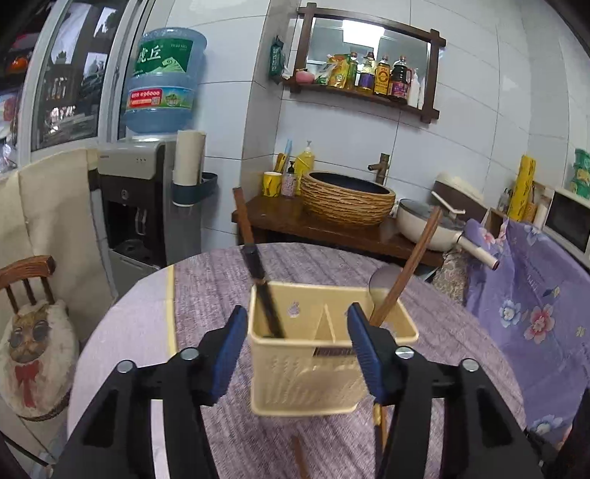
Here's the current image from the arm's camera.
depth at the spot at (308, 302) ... 22 cm
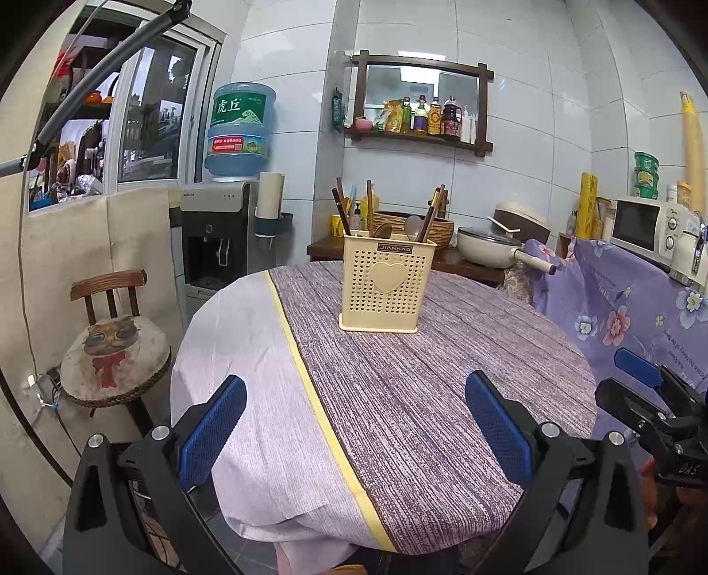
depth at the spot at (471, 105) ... 108 cm
